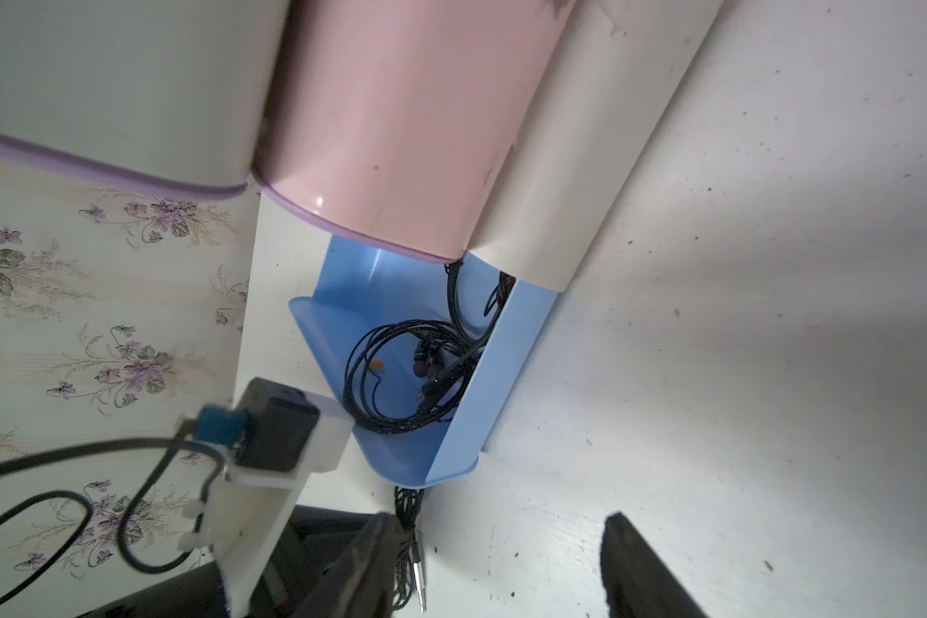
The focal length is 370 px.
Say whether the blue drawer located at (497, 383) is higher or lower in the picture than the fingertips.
The blue drawer located at (497, 383) is higher in the picture.
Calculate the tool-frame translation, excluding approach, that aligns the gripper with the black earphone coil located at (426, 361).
You'd move 1.9 in to the left and 2.1 in down.
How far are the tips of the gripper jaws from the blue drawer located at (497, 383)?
Roughly 4.0 in.
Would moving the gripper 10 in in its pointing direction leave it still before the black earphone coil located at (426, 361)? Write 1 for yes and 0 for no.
0
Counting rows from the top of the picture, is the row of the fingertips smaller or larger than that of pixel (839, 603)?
The row number is smaller for the fingertips.
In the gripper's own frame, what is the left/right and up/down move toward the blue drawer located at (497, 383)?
The alignment correction needed for the blue drawer located at (497, 383) in gripper coordinates is 0.1 in to the right and 1.0 in down.
